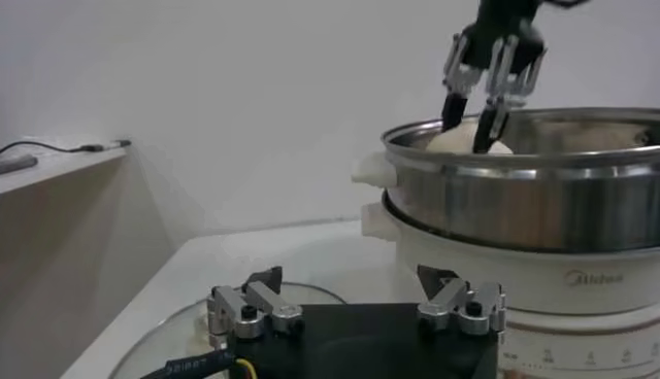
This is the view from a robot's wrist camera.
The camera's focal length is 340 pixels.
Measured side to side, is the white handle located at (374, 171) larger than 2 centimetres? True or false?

true

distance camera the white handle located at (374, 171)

35 centimetres

